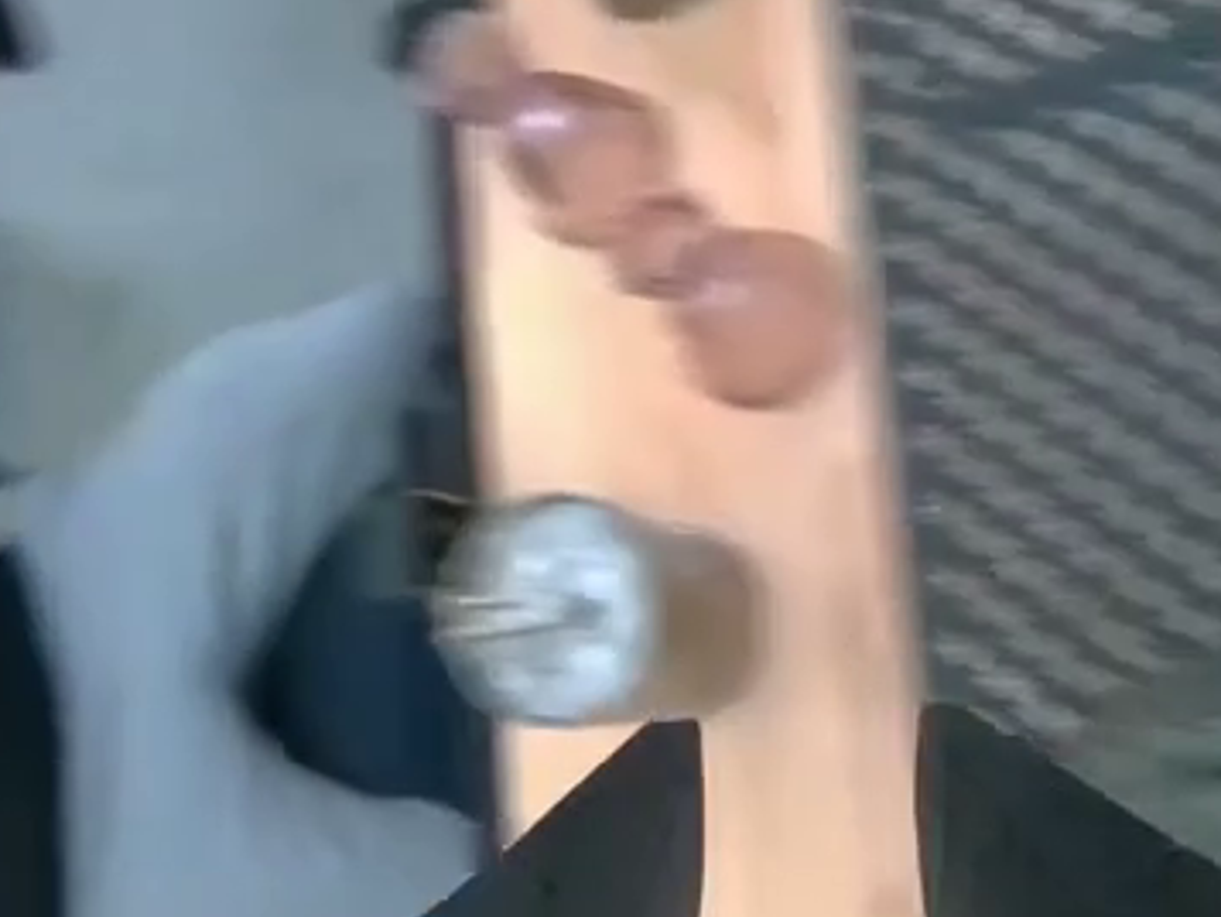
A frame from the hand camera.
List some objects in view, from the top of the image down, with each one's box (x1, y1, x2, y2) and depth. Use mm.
1. dark brown round object: [414, 10, 527, 127]; 398 mm
2. dark brown round object: [499, 72, 674, 246]; 446 mm
3. dark brown round object: [609, 192, 718, 298]; 354 mm
4. dark brown round object: [670, 229, 852, 407]; 397 mm

